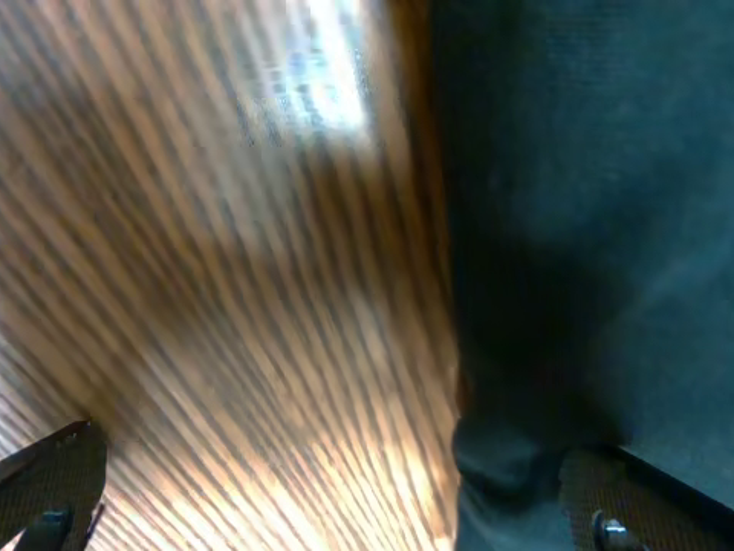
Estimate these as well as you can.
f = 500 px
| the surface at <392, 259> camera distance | 10.1cm |
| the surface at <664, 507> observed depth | 7.0cm |
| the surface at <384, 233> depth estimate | 9.8cm |
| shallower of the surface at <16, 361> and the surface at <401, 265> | the surface at <16, 361> |
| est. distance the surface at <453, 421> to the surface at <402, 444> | 1.5cm |
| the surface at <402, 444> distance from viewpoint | 12.7cm |
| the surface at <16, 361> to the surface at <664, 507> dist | 10.3cm |
